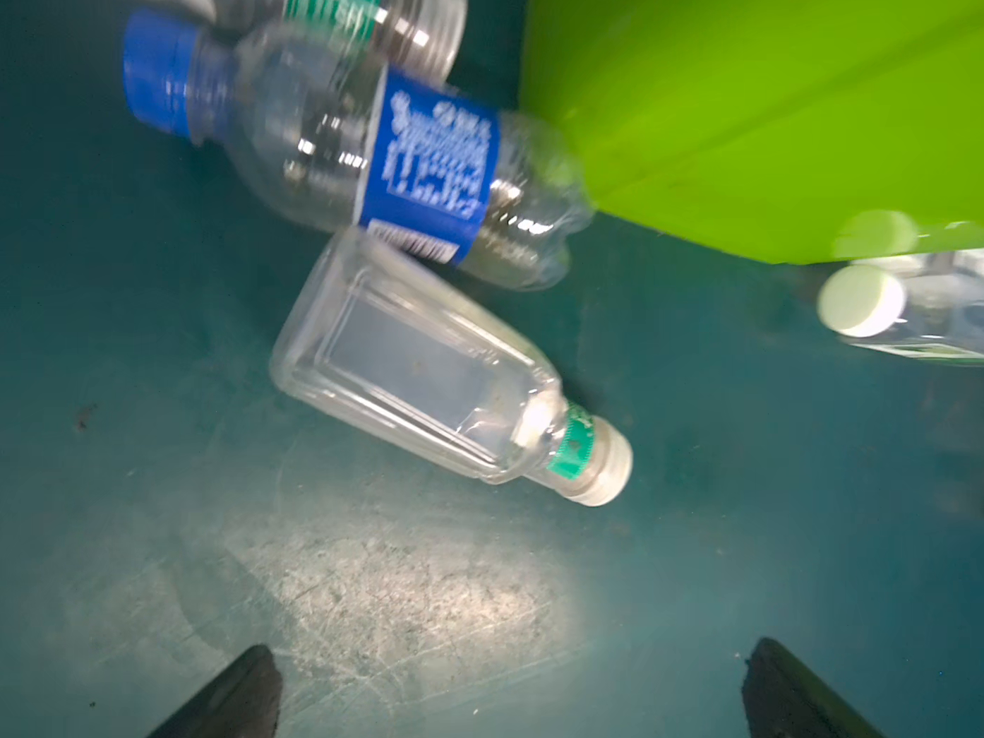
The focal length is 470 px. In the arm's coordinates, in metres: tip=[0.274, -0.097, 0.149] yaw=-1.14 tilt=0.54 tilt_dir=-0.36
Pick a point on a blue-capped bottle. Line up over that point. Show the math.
Blue-capped bottle: pixel (356, 147)
Where the gripper would land: (386, 477)
Error right in the picture ≈ -0.016 m
Error up in the picture ≈ 0.116 m
Picture right, in the arm's axes = (cos(yaw), sin(yaw)) = (cos(-1.14), sin(-1.14)) = (0.418, -0.909)
Picture up, in the arm's axes = (-sin(yaw), cos(yaw)) = (0.909, 0.418)
Move = error right × picture right + error up × picture up = -0.016 × (0.418, -0.909) + 0.116 × (0.909, 0.418) = (0.099, 0.063) m
Target = tip + move = (0.274, -0.097) + (0.099, 0.063) = (0.373, -0.034) m
Distance to move = √(0.099² + 0.063²) = 0.117 m
Lined up before moving (within 0.02 m)? 0.117 ≥ 0.02, so no
